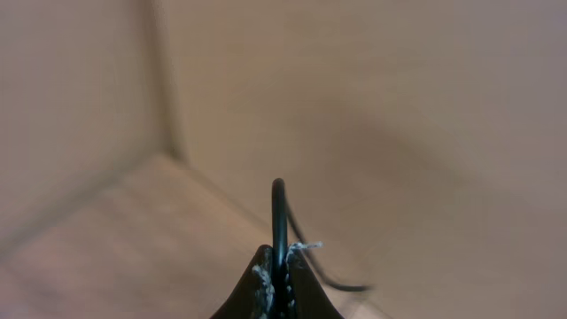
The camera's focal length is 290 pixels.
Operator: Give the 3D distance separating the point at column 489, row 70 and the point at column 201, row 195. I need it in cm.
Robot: 45.1 centimeters
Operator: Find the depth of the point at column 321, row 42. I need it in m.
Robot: 0.229 meters
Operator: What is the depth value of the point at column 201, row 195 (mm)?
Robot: 512 millimeters
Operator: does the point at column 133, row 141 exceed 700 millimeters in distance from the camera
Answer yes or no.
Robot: no
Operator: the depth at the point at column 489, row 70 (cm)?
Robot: 17.2 centimeters
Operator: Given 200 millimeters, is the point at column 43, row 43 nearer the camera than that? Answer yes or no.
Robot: no
